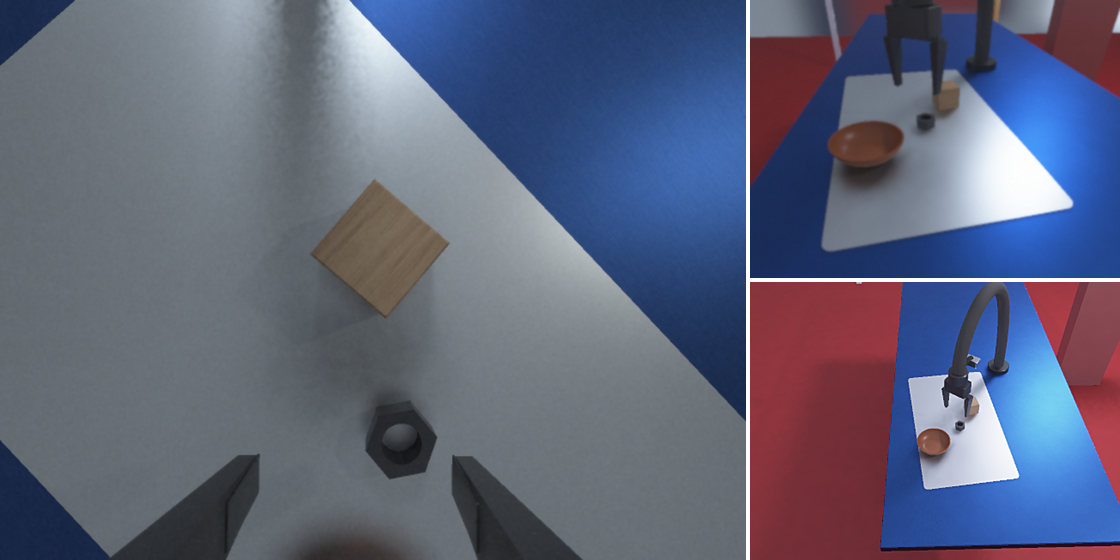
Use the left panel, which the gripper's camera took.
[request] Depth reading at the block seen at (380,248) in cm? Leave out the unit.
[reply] 17.7
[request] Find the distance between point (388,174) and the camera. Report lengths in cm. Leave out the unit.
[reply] 22.3
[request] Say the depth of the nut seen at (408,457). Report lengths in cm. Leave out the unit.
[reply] 20.9
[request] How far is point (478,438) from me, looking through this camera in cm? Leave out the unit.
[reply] 22.0
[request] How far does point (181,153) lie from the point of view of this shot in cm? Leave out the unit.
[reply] 22.0
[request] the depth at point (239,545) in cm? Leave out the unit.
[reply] 21.5
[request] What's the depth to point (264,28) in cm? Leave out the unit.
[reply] 22.3
